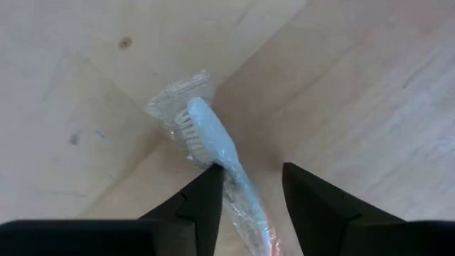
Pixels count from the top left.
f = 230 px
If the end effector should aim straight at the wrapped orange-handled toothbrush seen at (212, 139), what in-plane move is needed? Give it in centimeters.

left 1.7, up 1.8

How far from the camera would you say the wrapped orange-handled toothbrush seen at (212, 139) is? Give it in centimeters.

9.8

